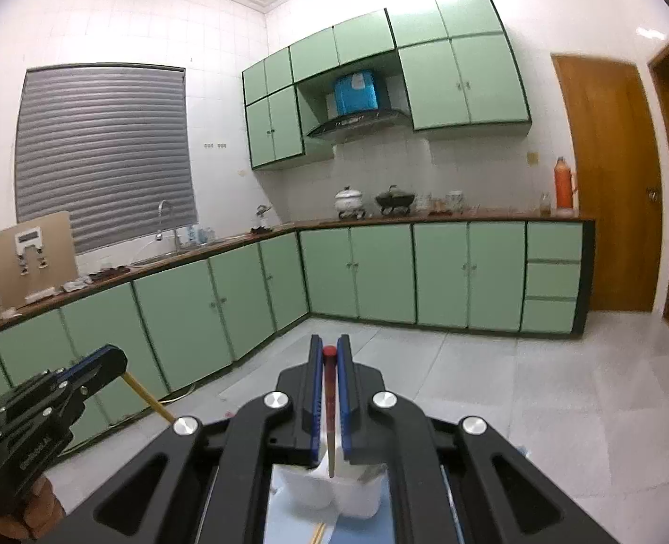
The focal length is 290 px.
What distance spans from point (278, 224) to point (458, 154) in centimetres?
182.6

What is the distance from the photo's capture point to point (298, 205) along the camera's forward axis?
2913 mm

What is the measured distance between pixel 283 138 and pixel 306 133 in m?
0.210

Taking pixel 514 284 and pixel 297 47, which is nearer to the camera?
pixel 514 284

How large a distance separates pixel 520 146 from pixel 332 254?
1.690 m

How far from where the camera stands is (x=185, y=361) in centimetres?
147.6

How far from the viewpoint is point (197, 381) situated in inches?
63.17

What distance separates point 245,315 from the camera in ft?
6.072

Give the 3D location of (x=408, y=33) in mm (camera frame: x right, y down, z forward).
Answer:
(520, -1635, 1441)

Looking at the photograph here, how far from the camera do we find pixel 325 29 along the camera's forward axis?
1.726 m

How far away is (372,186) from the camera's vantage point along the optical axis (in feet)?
7.999

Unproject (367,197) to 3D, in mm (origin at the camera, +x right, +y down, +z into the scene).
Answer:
(290, -656, 2486)

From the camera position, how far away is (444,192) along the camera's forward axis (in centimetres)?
211.3

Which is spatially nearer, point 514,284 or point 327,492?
point 327,492

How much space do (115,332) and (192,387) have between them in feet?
1.993

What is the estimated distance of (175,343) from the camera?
1.426m

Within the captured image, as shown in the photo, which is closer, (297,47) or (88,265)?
(88,265)

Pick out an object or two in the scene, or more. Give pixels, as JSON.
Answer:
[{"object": "red-tipped chopstick", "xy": [330, 389]}]
